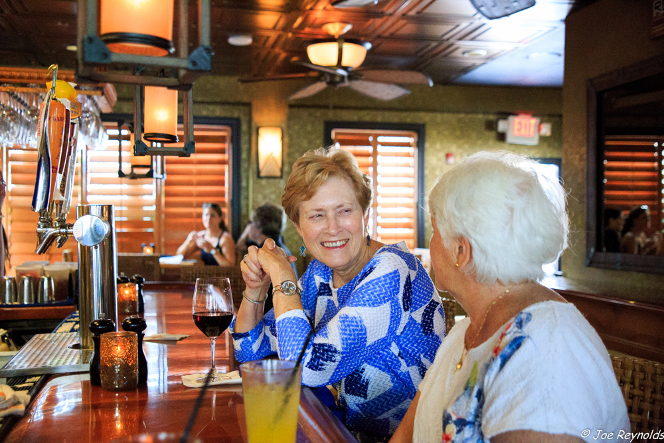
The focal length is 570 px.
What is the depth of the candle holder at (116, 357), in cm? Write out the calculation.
Endpoints: (119, 331), (119, 390)
Actual size ≈ 13.2 cm
Size in pixels = 390 − 331 = 59 px
Distance from the camera = focal length × actual size ÷ size in pixels = 570 × 13.2 ÷ 59 = 127.5 cm
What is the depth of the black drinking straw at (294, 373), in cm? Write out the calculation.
Endpoints: (312, 324), (275, 423)
Actual size ≈ 15.2 cm
Size in pixels = √((312 − 275)² + (423 − 324)²) = 106 px
Distance from the camera = focal length × actual size ÷ size in pixels = 570 × 15.2 ÷ 106 = 81.7 cm
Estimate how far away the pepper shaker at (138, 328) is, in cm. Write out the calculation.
Endpoints: (128, 317), (146, 382)
Actual size ≈ 16.0 cm
Size in pixels = √((146 − 128)² + (382 − 317)²) = 67 px
Distance from the camera = focal length × actual size ÷ size in pixels = 570 × 16.0 ÷ 67 = 136.1 cm
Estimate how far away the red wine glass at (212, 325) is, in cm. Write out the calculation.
Endpoints: (212, 277), (212, 368)
Actual size ≈ 23.5 cm
Size in pixels = 368 − 277 = 91 px
Distance from the camera = focal length × actual size ÷ size in pixels = 570 × 23.5 ÷ 91 = 147.2 cm
